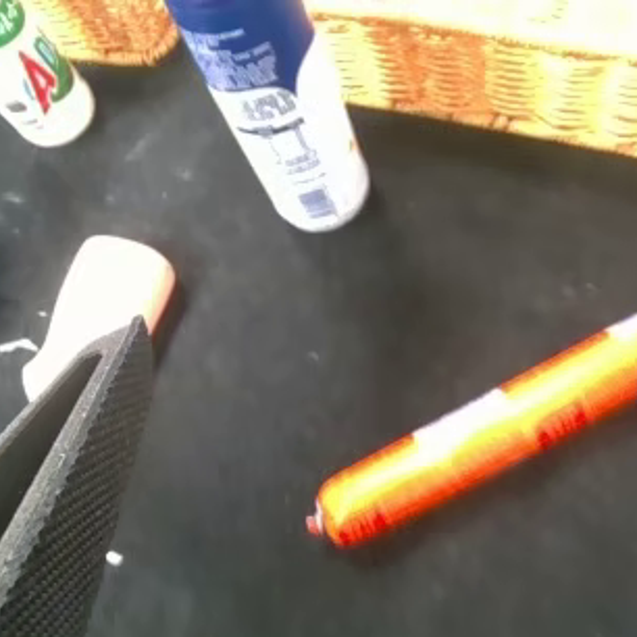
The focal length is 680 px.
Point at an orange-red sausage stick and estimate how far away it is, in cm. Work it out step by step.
Pixel: (498, 425)
Edge pixels: (491, 391), (527, 457)
Apparent size = √((527 − 491)² + (457 − 391)²) = 75 px
True size ≈ 3.0 cm
Distance from the camera = focal length × true size / apparent size = 680 × 3.0 / 75 = 27.2 cm
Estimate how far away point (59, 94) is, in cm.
39.6
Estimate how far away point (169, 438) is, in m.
0.334
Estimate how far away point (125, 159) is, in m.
0.402
